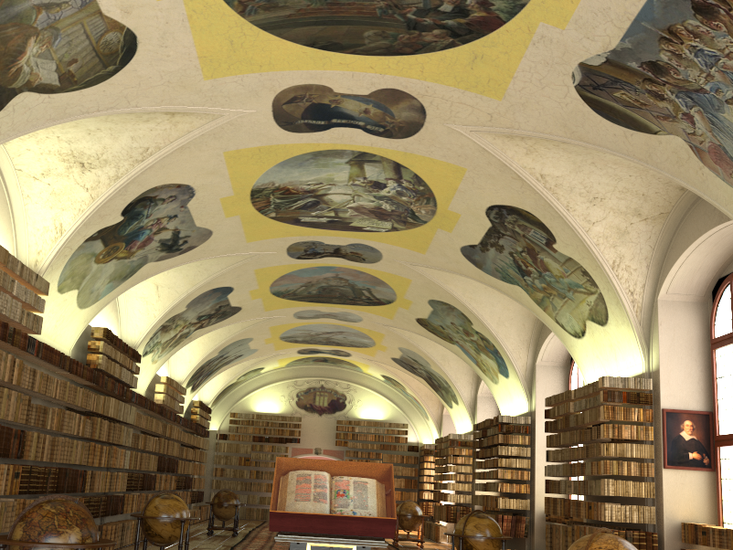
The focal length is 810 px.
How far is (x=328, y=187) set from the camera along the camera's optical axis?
16187 millimetres

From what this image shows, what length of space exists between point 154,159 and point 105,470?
1076cm

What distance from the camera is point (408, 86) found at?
12.0m

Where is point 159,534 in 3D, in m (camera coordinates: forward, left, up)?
(14.35, 3.74, -4.69)

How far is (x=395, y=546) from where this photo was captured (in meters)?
24.9

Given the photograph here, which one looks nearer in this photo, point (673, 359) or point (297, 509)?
point (297, 509)

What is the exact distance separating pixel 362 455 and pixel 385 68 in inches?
1123

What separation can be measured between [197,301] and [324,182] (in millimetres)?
7862

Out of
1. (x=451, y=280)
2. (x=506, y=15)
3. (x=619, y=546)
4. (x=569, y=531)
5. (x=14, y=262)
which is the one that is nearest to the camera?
(x=619, y=546)

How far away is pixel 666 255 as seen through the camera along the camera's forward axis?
14.1 metres

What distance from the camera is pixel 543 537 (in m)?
20.8

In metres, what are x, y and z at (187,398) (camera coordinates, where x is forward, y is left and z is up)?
(31.67, 7.07, -4.90)

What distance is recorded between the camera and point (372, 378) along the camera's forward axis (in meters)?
39.5

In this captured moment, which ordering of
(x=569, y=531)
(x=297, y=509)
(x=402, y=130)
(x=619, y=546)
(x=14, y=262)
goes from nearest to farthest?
(x=297, y=509)
(x=619, y=546)
(x=14, y=262)
(x=402, y=130)
(x=569, y=531)

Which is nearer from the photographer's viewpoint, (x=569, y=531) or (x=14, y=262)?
(x=14, y=262)

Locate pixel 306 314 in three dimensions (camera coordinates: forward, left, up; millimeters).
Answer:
(28014, 2080, -1380)

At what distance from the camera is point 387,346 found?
3130cm

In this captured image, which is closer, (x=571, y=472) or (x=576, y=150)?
(x=576, y=150)

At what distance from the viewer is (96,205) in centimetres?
1371

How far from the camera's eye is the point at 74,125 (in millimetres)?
12287

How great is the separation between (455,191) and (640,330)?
4.14 meters

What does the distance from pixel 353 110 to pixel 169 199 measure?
430 cm

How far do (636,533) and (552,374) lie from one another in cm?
882
